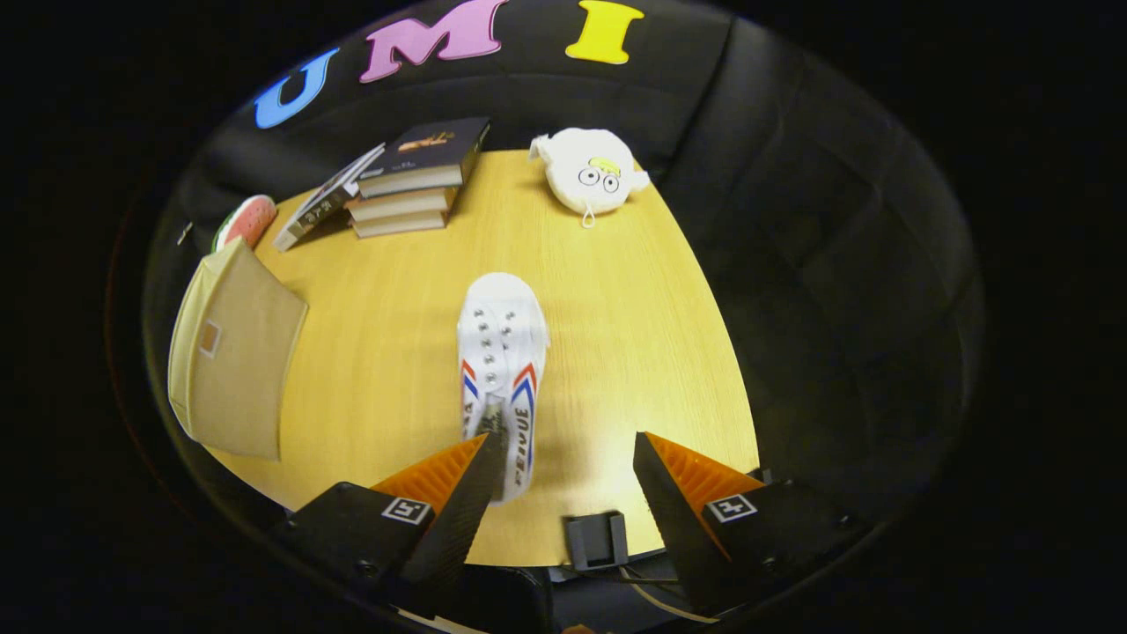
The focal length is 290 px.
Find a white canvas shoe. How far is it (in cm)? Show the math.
Location: (502, 352)
Endpoints: (461, 391), (539, 386)
Span in the image = √((539 − 461)² + (391 − 386)²) = 78 px
True span ≈ 6.9 cm
Distance = focal length × true span ÷ span in the image = 290 × 6.9 ÷ 78 = 25.7 cm
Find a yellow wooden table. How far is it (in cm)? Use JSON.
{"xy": [634, 352], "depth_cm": 31.7}
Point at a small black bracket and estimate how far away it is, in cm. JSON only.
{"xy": [597, 539], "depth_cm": 19.7}
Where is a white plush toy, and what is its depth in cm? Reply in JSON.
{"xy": [592, 173], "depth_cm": 35.8}
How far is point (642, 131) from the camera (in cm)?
64.9
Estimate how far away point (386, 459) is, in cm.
23.4
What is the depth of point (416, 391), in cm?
27.7
